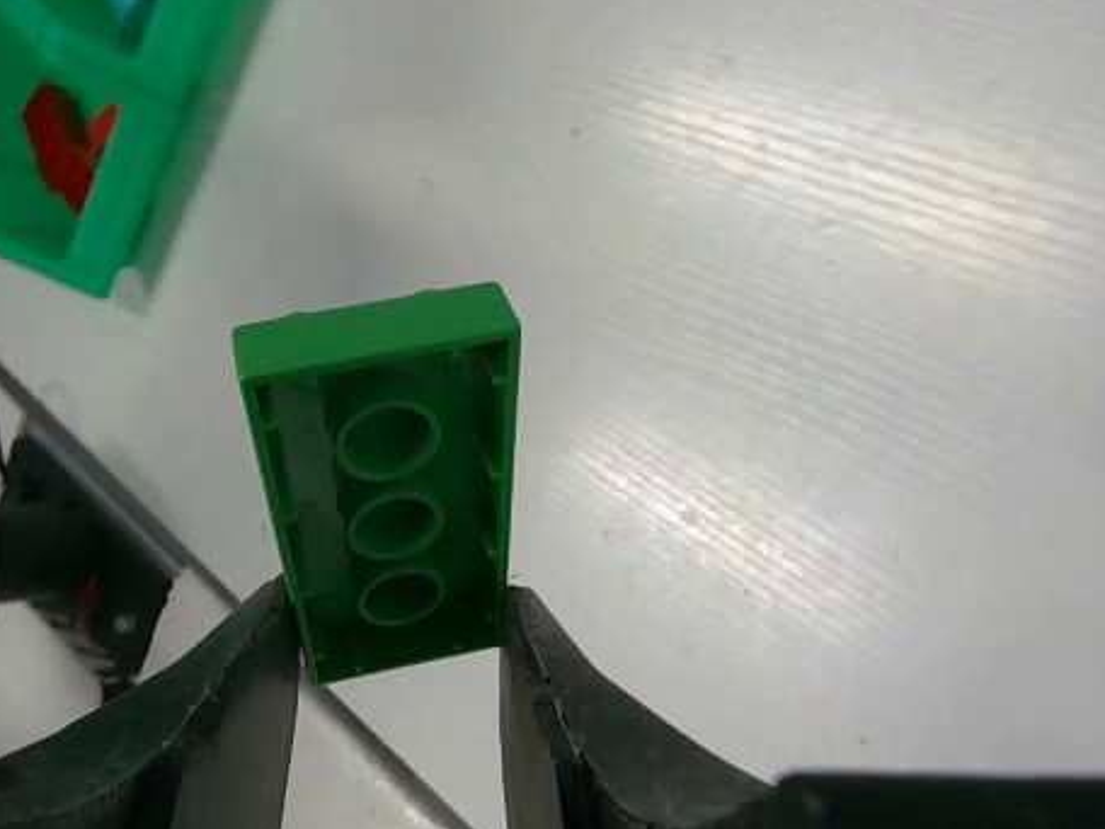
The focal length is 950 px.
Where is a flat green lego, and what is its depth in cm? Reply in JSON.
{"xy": [386, 481], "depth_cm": 12.4}
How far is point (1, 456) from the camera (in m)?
0.673
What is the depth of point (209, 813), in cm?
8.9
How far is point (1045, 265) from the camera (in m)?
0.271
